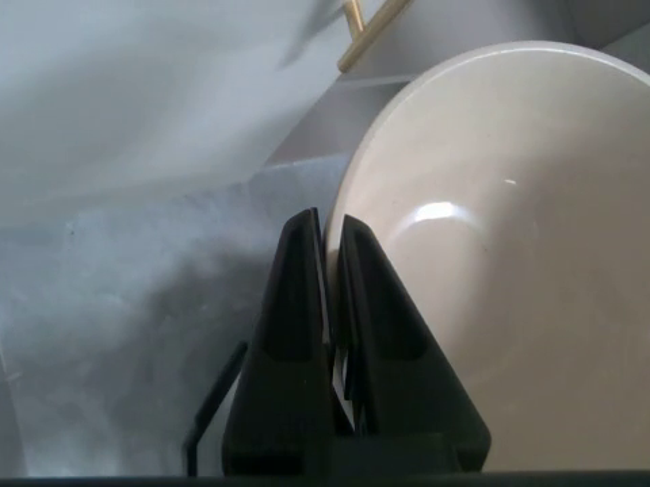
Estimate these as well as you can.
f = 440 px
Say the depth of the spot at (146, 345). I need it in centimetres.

71.5 centimeters

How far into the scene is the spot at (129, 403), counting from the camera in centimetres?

69.9 centimeters

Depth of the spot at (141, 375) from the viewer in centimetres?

70.9 centimeters

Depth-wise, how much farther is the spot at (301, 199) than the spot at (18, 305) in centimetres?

19.8 centimeters

